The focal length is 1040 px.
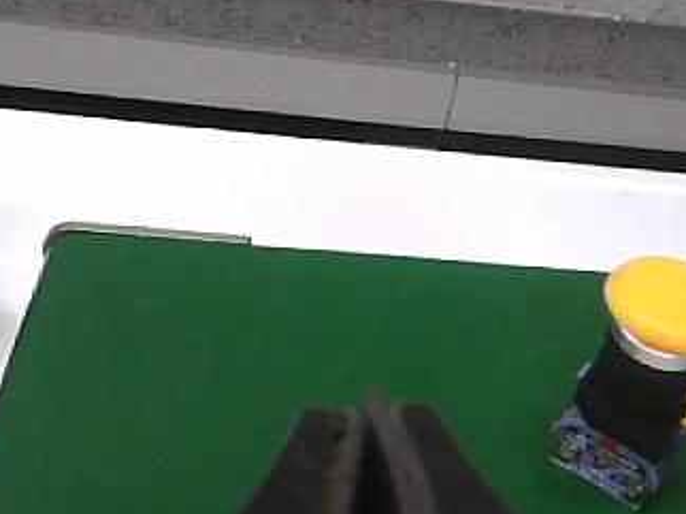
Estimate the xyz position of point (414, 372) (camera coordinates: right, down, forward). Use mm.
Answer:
(25, 41, 371)

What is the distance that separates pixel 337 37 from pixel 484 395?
26.1 centimetres

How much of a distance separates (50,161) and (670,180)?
34.9 cm

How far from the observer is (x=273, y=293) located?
0.396 m

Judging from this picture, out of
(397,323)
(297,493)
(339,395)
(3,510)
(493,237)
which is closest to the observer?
(297,493)

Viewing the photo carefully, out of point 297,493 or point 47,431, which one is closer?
point 297,493

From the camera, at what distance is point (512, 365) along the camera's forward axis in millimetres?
378

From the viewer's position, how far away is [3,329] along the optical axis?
463 mm

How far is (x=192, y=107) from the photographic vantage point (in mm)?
600

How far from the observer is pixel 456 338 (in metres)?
0.386

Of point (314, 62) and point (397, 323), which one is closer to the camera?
point (397, 323)

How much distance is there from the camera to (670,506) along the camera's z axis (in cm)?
33.5

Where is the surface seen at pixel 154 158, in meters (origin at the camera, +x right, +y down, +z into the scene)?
(-0.103, -0.053, 0.570)

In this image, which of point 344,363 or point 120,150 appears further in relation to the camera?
point 120,150

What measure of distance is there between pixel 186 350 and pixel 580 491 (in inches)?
5.57

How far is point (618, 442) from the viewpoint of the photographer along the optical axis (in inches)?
12.85

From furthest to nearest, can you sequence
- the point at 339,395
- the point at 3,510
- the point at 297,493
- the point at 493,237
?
the point at 493,237 > the point at 339,395 > the point at 3,510 > the point at 297,493

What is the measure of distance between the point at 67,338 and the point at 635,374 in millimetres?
192

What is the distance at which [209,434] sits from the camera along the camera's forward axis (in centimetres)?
34.2

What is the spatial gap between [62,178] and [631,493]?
0.342 meters

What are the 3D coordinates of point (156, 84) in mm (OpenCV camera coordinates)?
(-105, -98, 591)

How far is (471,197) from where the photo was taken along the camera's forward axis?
573 mm

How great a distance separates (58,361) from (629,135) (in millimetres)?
374
